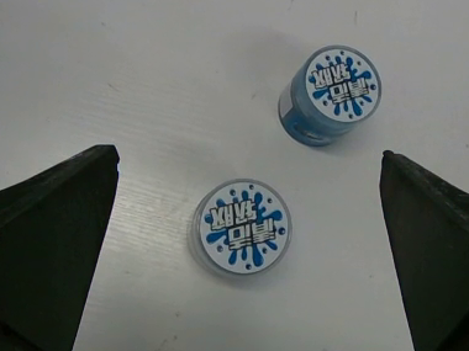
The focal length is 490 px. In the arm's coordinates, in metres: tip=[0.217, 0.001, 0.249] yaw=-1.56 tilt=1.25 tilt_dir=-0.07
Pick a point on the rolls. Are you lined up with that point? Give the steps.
Rolls: pixel (242, 227)
Going straight down, the gripper lands at: (190, 225)
Gap right in the image ≈ 0.032 m
Gap up in the image ≈ -0.001 m
Image right, in the arm's axes = (cos(yaw), sin(yaw)) = (cos(-1.56), sin(-1.56)) = (0.011, -1.000)
Image up, in the arm's axes = (-sin(yaw), cos(yaw)) = (1.000, 0.011)
Move = gap right * image right + gap up * image up = 0.032 * (0.011, -1.000) + (-0.001) * (1.000, 0.011) = (-0.001, -0.032) m
Target = tip + move = (0.217, 0.001) + (-0.001, -0.032) = (0.216, -0.031) m
Distance to move = sqrt((-0.001)^2 + (-0.032)^2) = 0.032 m
Lined up (within 0.02 m)? 0.032 >= 0.02, so no
